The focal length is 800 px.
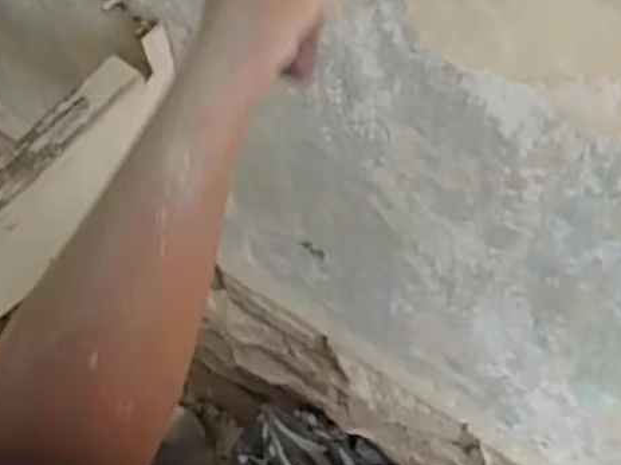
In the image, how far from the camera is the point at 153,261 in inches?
13.91

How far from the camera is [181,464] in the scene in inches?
88.08

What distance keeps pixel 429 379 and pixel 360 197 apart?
38.9 centimetres

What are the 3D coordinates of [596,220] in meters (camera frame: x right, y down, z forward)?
(0.197, -0.009, 0.549)

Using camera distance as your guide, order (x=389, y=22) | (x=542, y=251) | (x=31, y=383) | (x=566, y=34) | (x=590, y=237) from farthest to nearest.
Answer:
(x=542, y=251) > (x=590, y=237) > (x=389, y=22) > (x=566, y=34) > (x=31, y=383)

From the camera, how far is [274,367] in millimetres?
1435

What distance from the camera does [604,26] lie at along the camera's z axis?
1.304 feet

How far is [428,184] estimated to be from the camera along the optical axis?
65.2cm

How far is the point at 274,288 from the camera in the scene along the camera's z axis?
1125mm

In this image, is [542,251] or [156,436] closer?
[156,436]

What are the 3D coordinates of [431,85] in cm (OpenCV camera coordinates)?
(8.3, -10.2, 54.2)

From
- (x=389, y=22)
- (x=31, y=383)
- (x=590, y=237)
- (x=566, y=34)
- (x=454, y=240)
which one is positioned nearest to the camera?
(x=31, y=383)

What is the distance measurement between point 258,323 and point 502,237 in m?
0.650

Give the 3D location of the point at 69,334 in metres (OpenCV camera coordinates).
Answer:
(-0.102, 0.042, 0.348)

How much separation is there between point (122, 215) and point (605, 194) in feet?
1.058

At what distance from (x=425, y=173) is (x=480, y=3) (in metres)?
0.218

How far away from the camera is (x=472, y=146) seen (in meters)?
0.572

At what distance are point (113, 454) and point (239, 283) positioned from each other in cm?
81.4

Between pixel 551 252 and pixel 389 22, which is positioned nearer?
pixel 389 22

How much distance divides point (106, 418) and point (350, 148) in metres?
0.377

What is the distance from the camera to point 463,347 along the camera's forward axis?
896mm

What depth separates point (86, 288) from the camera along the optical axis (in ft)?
1.149
